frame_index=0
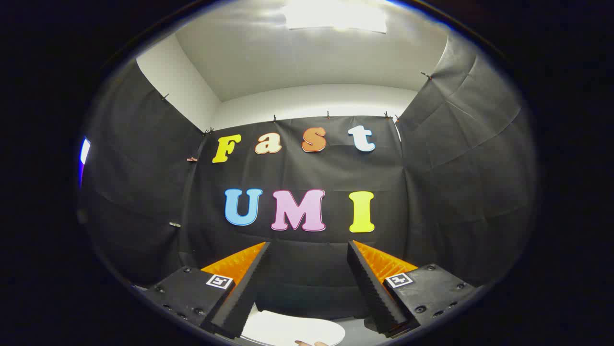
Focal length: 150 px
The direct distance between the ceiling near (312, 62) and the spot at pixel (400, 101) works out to 1.41 meters.
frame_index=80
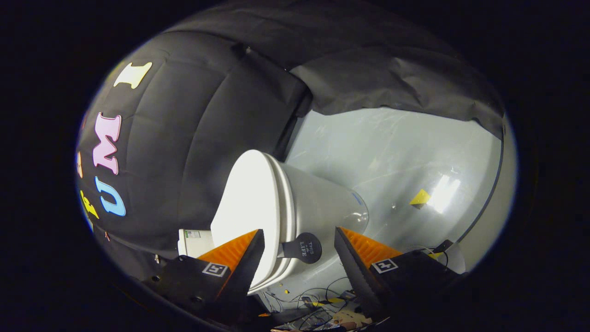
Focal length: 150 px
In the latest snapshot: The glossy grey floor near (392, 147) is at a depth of 0.45 meters.
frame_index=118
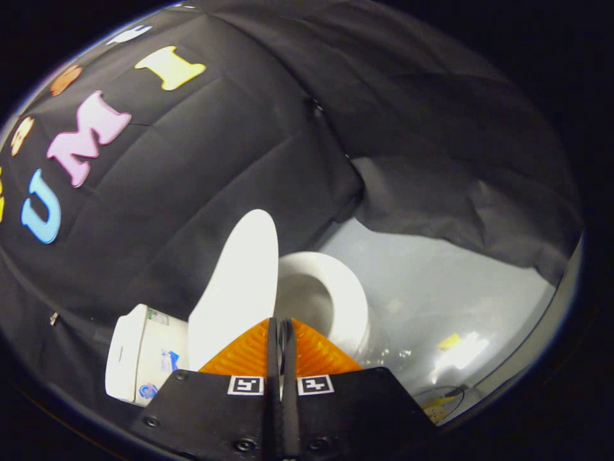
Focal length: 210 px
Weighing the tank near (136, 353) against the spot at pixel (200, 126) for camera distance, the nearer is the tank near (136, 353).
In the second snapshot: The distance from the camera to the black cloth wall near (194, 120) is 0.57 meters.
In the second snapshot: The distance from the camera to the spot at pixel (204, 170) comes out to 0.75 meters.
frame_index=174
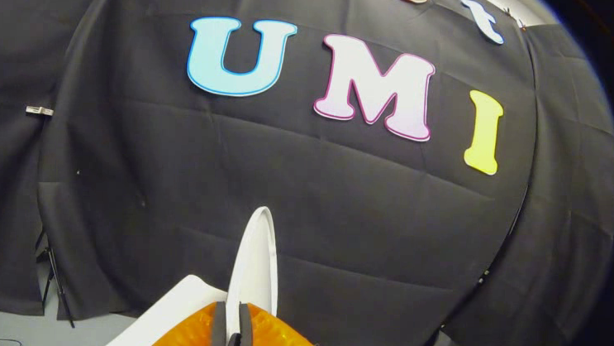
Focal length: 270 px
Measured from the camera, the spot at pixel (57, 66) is 0.57 meters away.
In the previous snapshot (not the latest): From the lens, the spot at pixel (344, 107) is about 0.65 meters away.
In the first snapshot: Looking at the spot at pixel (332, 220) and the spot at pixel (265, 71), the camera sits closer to the spot at pixel (332, 220).
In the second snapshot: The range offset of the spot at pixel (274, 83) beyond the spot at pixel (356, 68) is 0.28 meters.
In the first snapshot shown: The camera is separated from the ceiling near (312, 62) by 1.55 meters.
